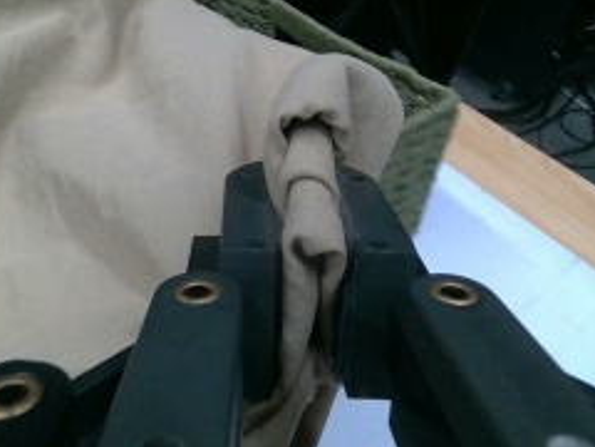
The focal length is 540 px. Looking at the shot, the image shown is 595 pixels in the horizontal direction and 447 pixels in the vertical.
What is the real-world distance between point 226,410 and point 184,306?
18 mm

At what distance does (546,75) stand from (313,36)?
1383 mm

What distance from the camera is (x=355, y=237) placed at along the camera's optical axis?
82 mm

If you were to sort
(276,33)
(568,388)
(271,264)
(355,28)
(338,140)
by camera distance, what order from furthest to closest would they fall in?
(355,28), (276,33), (338,140), (271,264), (568,388)

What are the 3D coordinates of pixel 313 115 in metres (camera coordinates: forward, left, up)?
(0.103, -0.003, 0.021)

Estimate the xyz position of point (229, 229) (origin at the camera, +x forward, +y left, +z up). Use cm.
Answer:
(8.4, 1.1, -0.1)

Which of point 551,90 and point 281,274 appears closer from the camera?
point 281,274

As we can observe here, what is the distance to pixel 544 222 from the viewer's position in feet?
1.394

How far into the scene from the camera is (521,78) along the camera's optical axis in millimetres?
1480

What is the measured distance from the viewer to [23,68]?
0.578 ft

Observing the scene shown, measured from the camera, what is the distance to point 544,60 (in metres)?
1.442

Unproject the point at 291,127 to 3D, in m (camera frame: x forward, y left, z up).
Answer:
(0.105, 0.001, 0.019)

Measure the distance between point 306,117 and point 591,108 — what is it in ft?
5.738

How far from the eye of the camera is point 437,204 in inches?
15.92

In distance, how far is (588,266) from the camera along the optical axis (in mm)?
376

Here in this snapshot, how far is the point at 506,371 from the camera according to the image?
0.061m

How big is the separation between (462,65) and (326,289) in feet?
4.837

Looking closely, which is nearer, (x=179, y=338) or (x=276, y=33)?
(x=179, y=338)

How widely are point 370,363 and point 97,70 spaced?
0.146 meters

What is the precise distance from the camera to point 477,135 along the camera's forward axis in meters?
0.488

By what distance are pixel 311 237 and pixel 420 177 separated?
9.81 inches

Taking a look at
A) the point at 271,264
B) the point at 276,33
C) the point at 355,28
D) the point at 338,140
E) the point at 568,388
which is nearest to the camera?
the point at 568,388
